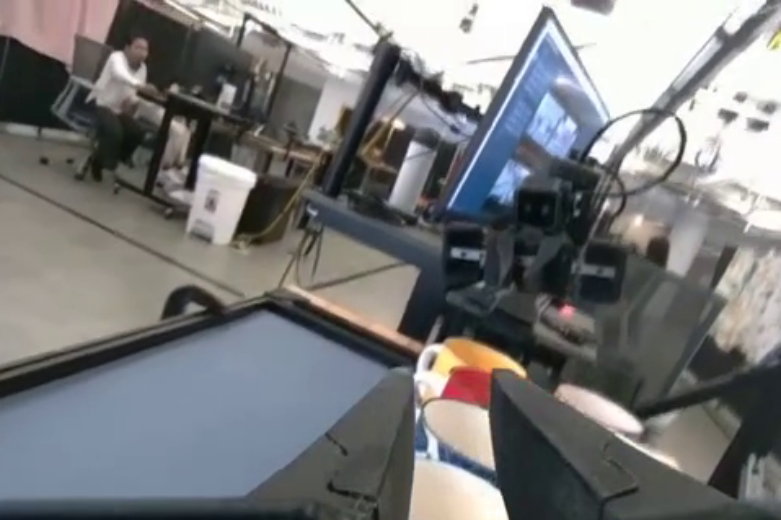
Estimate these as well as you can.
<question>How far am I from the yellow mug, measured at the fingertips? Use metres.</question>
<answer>Distance from the claw tips to the yellow mug is estimated at 0.386 m.</answer>
